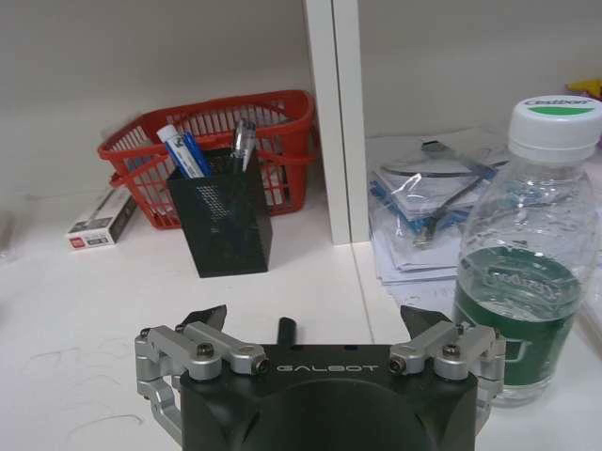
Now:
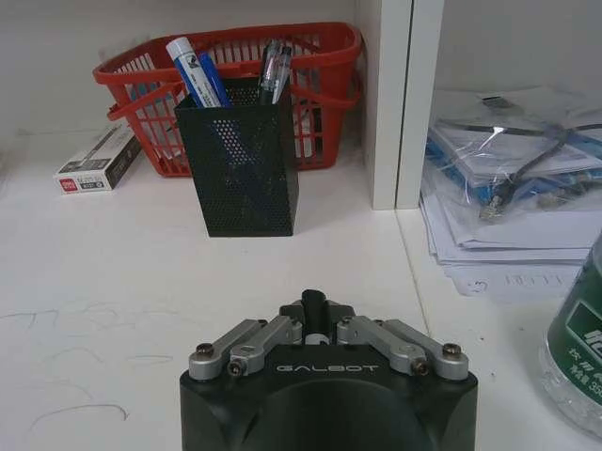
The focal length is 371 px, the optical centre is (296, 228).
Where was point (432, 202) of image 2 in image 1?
[378, 235]
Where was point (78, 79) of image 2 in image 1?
[79, 149]
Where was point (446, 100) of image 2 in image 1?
[394, 145]
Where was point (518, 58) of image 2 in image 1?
[451, 106]
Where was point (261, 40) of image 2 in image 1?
[235, 107]
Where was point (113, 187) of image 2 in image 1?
[115, 241]
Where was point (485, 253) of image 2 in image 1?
[418, 273]
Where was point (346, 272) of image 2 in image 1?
[310, 298]
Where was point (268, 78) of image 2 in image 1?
[238, 148]
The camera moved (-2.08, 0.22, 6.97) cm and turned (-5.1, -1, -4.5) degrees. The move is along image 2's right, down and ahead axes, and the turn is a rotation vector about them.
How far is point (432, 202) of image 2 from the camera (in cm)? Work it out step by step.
In image 1: (378, 235)
Lens distortion: small
Without the rotation = (378, 235) rotated by (5.1, 1, 4.5) degrees = (385, 209)
Parallax in x = 385 - 432 = -47 px
Pixels from centre = 385 - 296 = 89 px
Depth = (focal length * move right - pixels from centre * move ahead) / parallax = (371 * (-2.08) - 89 * 6.97) / (-47) = (-771.68 - 620.33) / (-47) = -1392.01 / (-47) = 29.6 cm
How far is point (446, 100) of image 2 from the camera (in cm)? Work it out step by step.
In image 1: (394, 145)
Lens distortion: small
Without the rotation = (394, 145) rotated by (5.1, 1, 4.5) degrees = (411, 118)
Parallax in x = 411 - 446 = -35 px
Pixels from centre = 411 - 296 = 115 px
Depth = (focal length * move right - pixels from centre * move ahead) / parallax = (371 * (-2.08) - 115 * 6.97) / (-35) = (-771.68 - 801.55) / (-35) = -1573.23 / (-35) = 44.9 cm
